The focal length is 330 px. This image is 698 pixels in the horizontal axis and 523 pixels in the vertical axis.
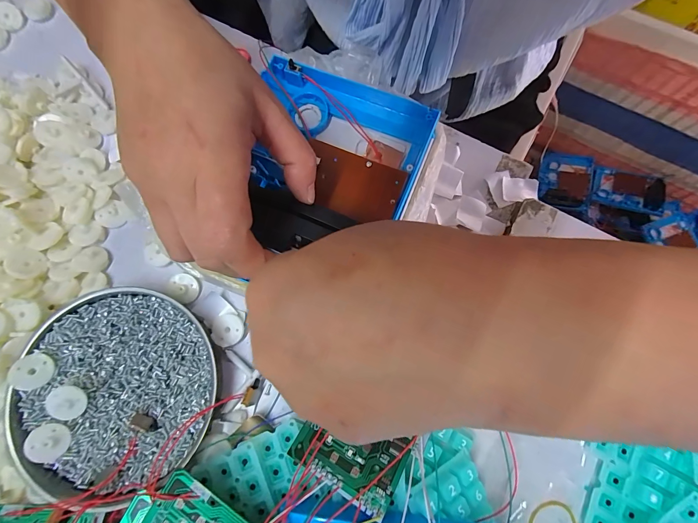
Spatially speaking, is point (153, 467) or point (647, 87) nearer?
point (153, 467)

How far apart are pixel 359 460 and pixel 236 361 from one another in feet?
0.355

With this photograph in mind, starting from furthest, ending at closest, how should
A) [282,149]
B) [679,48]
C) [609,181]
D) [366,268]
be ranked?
[609,181], [679,48], [282,149], [366,268]

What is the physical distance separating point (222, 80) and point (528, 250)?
5.79 inches

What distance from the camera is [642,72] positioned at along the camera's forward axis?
26.49 inches

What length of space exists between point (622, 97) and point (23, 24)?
1.033m

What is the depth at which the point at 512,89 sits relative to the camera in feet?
1.078

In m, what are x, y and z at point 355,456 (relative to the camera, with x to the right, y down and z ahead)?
(0.004, 0.119, 0.198)

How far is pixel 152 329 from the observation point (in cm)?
24.0

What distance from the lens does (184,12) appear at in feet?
0.507

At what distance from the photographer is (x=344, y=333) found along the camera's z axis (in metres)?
0.098

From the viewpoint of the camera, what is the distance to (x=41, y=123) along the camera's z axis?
26.8cm

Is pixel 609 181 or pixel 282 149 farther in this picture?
pixel 609 181

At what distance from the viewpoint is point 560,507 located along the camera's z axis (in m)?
0.213

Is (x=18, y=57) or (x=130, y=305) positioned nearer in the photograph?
(x=130, y=305)

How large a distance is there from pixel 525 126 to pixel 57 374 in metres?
0.503

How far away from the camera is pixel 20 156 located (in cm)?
26.2

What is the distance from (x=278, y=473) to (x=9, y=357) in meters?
0.196

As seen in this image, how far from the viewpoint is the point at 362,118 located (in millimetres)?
246

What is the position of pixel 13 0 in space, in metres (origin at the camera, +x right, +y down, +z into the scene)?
(-0.315, -0.245, 0.305)

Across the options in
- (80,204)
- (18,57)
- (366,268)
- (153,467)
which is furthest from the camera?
(18,57)

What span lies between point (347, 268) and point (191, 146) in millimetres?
95

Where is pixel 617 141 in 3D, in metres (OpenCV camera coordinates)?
(0.682, -0.306, 0.827)
